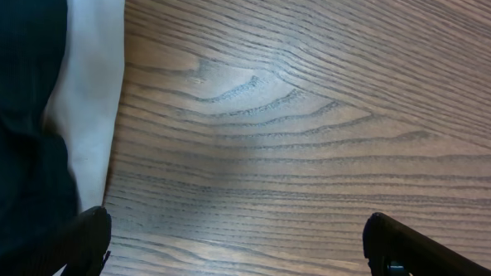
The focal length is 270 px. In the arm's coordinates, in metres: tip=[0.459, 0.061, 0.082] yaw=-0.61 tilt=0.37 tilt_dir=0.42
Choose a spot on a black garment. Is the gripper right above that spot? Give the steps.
Black garment: at (15, 102)
Going straight down, the gripper lands at: (212, 159)
Error right in the picture ≈ -0.095 m
Error up in the picture ≈ 0.040 m
Picture right, in the arm's axes = (cos(yaw), sin(yaw)) = (cos(-0.61), sin(-0.61)) = (0.820, -0.573)
Picture up, in the arm's axes = (-sin(yaw), cos(yaw)) = (0.573, 0.820)
Move = error right × picture right + error up × picture up = -0.095 × (0.820, -0.573) + 0.040 × (0.573, 0.820) = (-0.055, 0.087) m
Target = tip + move = (0.459, 0.061) + (-0.055, 0.087) = (0.404, 0.148) m
Length of the move = √((-0.055)² + 0.087²) = 0.103 m
Lined up (within 0.02 m)? 0.103 ≥ 0.02, so no
